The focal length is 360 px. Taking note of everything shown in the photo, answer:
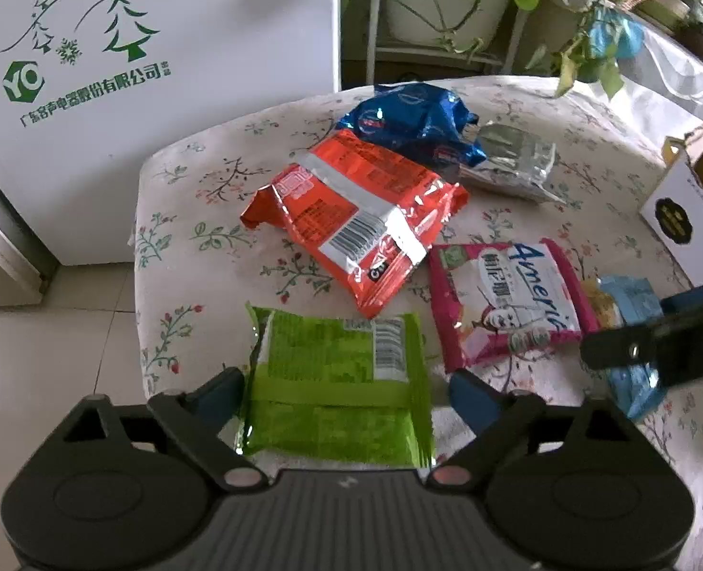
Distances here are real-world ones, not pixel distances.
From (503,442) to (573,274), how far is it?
0.14 metres

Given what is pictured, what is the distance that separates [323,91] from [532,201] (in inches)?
8.22

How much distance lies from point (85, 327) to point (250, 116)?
45.6 centimetres

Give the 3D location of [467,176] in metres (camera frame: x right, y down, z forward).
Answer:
(0.075, -0.070, 0.213)

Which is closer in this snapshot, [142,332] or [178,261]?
[142,332]

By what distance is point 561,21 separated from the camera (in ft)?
1.01

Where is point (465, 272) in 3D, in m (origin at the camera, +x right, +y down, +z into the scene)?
(0.058, -0.007, 0.174)

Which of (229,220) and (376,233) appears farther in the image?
(229,220)

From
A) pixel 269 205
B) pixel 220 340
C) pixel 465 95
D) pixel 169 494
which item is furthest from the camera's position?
pixel 465 95

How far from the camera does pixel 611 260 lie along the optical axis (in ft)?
0.65

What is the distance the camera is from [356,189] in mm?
179

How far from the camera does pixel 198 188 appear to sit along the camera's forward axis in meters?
0.23

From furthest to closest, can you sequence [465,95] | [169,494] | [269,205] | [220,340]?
1. [465,95]
2. [269,205]
3. [220,340]
4. [169,494]

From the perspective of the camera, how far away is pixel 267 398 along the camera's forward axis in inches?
5.20

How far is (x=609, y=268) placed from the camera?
193 mm

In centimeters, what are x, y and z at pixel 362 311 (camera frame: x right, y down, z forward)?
(0.5, 1.2, 16.6)

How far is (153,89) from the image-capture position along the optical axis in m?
0.26

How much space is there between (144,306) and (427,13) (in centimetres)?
58.1

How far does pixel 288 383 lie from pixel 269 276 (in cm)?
7.0

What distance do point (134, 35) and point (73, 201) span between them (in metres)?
0.27

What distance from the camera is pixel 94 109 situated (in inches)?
10.44

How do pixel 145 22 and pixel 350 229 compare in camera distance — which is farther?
pixel 145 22

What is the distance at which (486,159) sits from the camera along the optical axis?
0.21 m
